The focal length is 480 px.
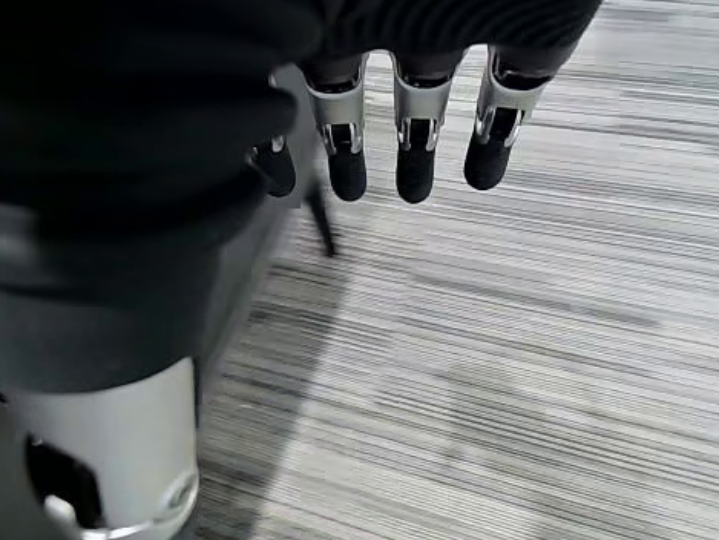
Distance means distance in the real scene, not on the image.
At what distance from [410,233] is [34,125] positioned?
69.9cm

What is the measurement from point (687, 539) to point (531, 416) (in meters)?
0.20

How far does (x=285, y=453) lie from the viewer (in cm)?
60.5

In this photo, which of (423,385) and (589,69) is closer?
(423,385)

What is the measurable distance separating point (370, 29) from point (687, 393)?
64.6 centimetres

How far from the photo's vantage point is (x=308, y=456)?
0.60 metres

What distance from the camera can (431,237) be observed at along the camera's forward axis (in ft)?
2.38

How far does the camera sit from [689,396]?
559mm

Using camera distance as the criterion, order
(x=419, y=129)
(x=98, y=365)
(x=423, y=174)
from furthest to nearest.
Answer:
(x=423, y=174)
(x=419, y=129)
(x=98, y=365)

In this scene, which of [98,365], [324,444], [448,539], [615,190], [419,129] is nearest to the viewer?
[98,365]

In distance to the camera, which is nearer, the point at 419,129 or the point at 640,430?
the point at 419,129

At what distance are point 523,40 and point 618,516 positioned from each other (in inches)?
23.13

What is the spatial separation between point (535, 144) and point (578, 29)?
0.74m

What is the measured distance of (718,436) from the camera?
533 mm

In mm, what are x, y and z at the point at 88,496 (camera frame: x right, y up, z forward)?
(-40, -34, 71)

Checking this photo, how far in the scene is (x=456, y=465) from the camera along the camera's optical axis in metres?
0.56

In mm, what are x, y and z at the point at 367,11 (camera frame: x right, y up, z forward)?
(1, 40, 78)

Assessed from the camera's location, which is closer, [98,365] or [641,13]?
[98,365]

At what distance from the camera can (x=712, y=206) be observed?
67.6 cm

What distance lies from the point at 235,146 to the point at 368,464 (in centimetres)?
57.7

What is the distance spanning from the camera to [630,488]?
1.720 feet

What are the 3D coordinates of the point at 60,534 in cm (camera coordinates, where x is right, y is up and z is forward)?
(-16.3, -14.5, 26.0)

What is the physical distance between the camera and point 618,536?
0.51 meters
